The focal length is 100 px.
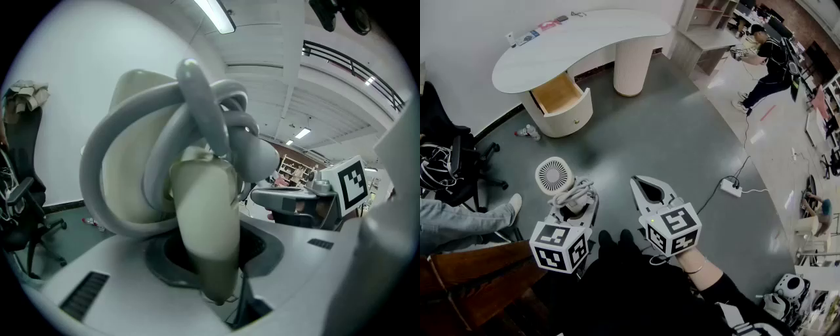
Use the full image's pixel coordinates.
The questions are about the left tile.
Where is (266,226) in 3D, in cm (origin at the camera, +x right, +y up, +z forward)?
(4.8, -5.0, 6.9)

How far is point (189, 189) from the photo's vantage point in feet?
0.20

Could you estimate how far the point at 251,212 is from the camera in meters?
1.92

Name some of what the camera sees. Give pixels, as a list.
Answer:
- cord (197,111)

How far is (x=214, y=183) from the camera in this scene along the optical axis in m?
0.06

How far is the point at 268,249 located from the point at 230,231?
0.03 meters

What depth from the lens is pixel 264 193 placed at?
5.94 inches

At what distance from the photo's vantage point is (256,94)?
6.948ft

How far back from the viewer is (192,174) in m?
0.06

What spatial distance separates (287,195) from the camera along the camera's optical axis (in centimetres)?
12.5

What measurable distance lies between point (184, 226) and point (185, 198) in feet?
0.07

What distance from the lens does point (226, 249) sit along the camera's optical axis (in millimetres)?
61

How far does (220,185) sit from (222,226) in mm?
29

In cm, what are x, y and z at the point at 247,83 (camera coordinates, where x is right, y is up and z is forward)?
(88.6, 194.4, 182.7)

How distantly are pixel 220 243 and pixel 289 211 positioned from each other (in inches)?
5.06
